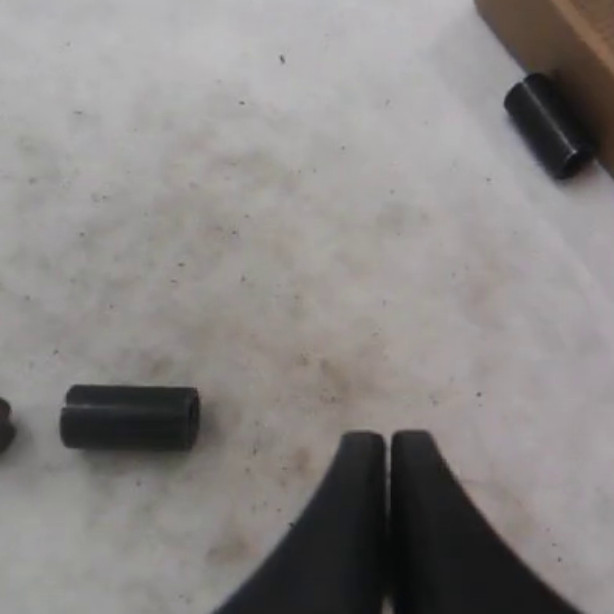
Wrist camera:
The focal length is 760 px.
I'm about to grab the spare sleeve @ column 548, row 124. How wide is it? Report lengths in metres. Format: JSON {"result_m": 0.018}
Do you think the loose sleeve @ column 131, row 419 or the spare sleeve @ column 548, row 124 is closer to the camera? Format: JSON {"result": "loose sleeve"}
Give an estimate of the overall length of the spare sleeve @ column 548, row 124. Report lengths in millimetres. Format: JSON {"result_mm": 36}
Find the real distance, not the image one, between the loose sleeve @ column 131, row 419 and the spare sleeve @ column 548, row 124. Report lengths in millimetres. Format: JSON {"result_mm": 158}
